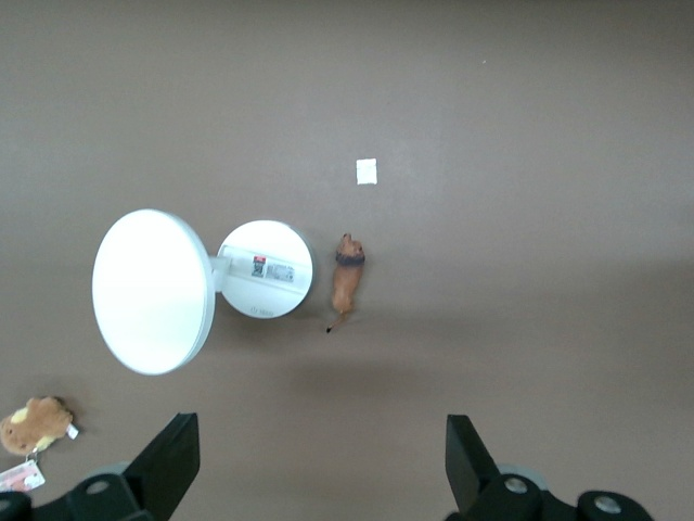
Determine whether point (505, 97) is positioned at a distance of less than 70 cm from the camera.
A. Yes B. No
A.
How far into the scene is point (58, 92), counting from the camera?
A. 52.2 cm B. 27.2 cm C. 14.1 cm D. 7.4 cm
A.
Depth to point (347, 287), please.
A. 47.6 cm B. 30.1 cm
A.
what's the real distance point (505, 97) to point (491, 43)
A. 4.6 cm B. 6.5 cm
B.
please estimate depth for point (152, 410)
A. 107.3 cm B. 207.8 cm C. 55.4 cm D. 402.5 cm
C.
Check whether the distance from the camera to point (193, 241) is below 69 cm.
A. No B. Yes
B.
